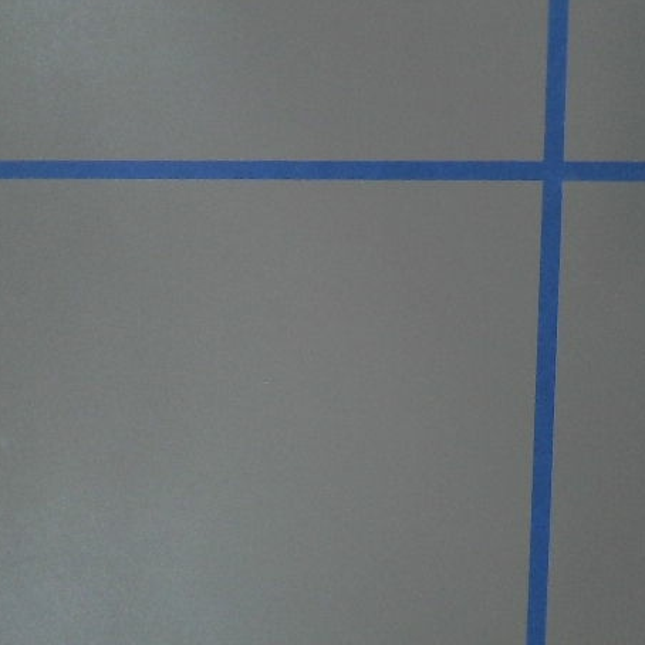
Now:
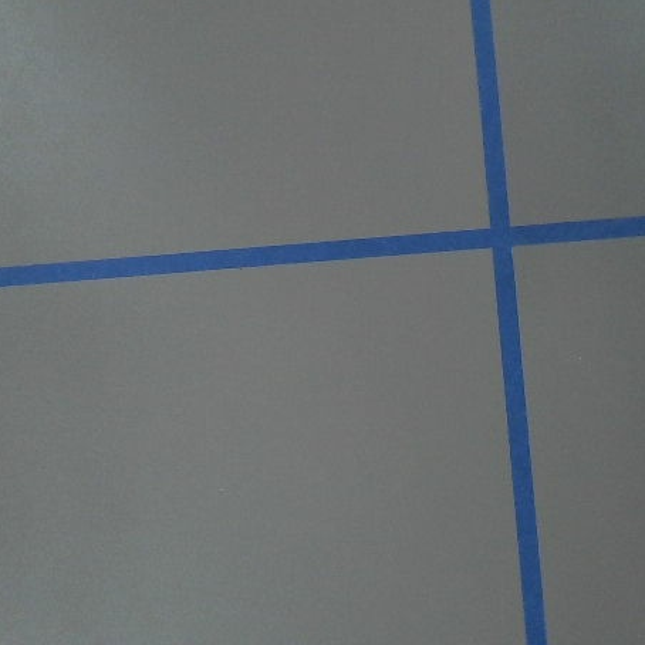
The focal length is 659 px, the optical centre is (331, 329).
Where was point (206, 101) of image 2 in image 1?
[280, 13]
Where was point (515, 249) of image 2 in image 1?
[565, 184]
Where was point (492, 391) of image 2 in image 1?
[525, 319]
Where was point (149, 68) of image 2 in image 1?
out of view
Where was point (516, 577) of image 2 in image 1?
[526, 492]
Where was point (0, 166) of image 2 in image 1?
[82, 63]
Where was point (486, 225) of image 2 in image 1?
[540, 157]
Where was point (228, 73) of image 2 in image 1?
out of view
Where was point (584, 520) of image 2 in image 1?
[597, 448]
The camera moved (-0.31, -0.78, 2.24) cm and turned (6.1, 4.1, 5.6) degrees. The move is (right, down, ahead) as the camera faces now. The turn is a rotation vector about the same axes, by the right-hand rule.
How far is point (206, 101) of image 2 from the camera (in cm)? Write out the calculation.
In image 1: (280, 13)
Lens distortion: small
With the camera's turn undone = (280, 13) rotated by (-6.1, -4.1, -5.6) degrees = (209, 101)
Parallax in x = 209 - 206 = 3 px, too small to triangulate
Depth ~ 34.3 cm
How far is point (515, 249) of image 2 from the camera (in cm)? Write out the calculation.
In image 1: (565, 184)
Lens distortion: small
With the camera's turn undone = (565, 184) rotated by (-6.1, -4.1, -5.6) degrees = (498, 239)
Parallax in x = 498 - 515 = -17 px
Pixels from centre = 498 - 331 = 167 px
Depth = (focal length * move right - pixels from centre * move ahead) / parallax = (659 * (-0.31) - 167 * 2.24) / (-17) = (-204.29 - 374.08) / (-17) = -578.37 / (-17) = 34.0 cm
